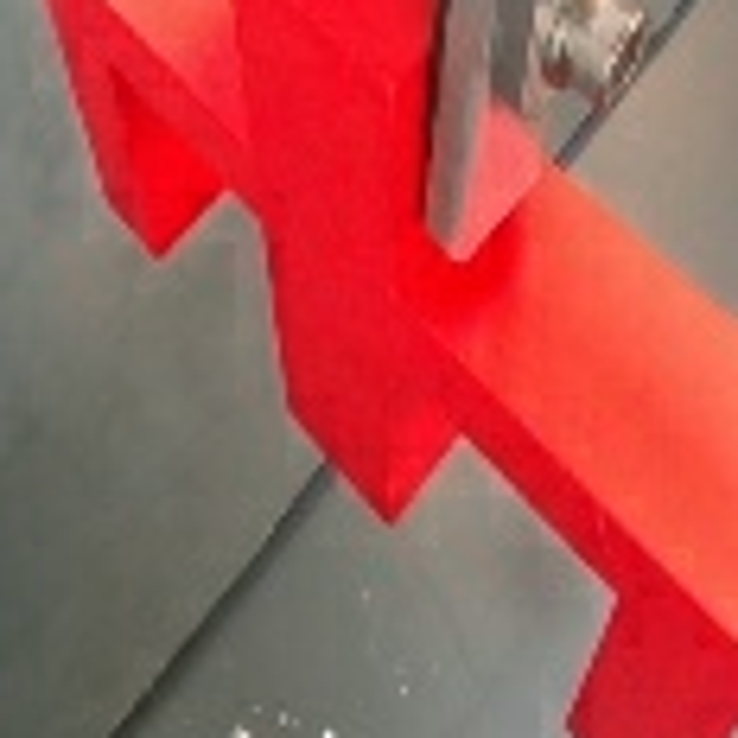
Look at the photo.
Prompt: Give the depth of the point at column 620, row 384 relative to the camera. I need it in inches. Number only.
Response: 5.9

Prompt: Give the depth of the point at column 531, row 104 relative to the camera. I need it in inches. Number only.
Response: 5.0

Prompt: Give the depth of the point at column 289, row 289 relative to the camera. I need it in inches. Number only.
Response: 7.3

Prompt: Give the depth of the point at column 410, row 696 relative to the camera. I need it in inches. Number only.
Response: 14.9

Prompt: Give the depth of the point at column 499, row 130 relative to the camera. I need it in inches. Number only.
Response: 5.1

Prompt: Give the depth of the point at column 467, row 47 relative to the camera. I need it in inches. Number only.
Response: 4.8

